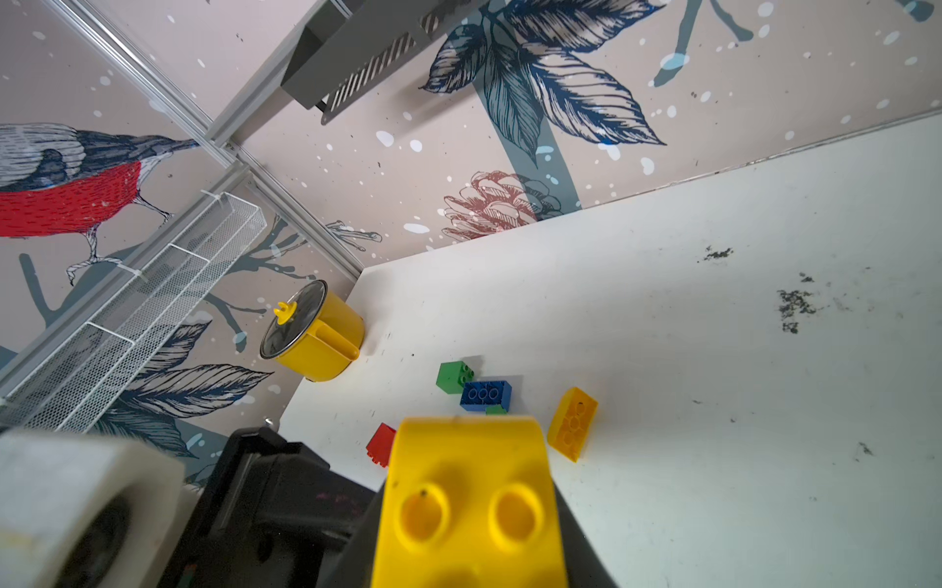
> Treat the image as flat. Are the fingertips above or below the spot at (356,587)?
The fingertips appear above the spot at (356,587) in the image.
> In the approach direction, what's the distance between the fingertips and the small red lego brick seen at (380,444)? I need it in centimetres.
Looks like 25.7 cm.
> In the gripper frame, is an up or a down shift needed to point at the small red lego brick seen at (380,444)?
Go down.
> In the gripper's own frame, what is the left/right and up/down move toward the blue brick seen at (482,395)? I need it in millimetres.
It's 15 mm right and 218 mm down.
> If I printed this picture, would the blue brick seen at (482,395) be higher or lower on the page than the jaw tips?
In the picture, the blue brick seen at (482,395) appears higher than the jaw tips.
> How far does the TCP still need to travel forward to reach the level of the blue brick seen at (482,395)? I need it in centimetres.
26.6 cm from the fingertips.
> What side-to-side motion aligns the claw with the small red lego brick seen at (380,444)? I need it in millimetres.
124 mm left.
